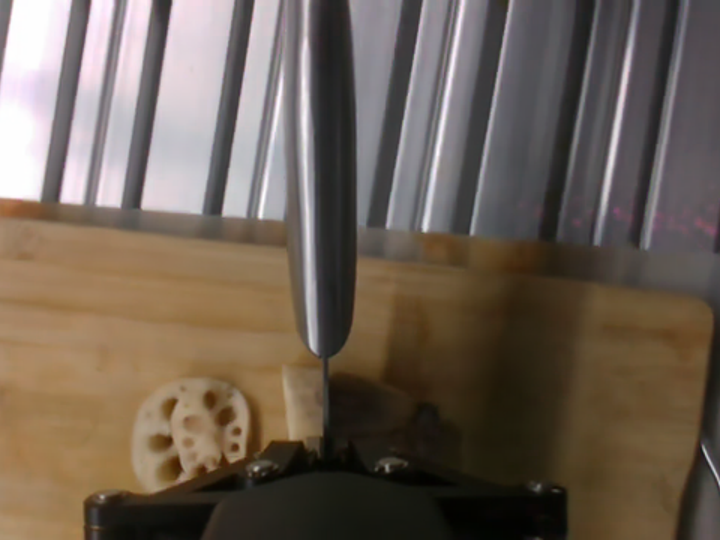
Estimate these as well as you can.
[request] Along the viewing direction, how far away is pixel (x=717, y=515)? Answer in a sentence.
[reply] Seen from the camera, pixel (x=717, y=515) lies at a depth of 31.5 cm.
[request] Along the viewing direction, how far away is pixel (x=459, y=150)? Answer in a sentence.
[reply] Seen from the camera, pixel (x=459, y=150) lies at a depth of 32.4 cm.
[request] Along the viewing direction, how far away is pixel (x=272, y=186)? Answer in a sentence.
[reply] Seen from the camera, pixel (x=272, y=186) lies at a depth of 32.7 cm.
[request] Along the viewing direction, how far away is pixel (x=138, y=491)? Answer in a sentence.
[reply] Seen from the camera, pixel (x=138, y=491) lies at a depth of 30.9 cm.
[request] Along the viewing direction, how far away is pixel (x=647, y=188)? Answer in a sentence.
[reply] Seen from the camera, pixel (x=647, y=188) lies at a depth of 32.1 cm.
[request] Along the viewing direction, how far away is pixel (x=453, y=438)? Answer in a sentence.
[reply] Seen from the camera, pixel (x=453, y=438) lies at a depth of 30.6 cm.
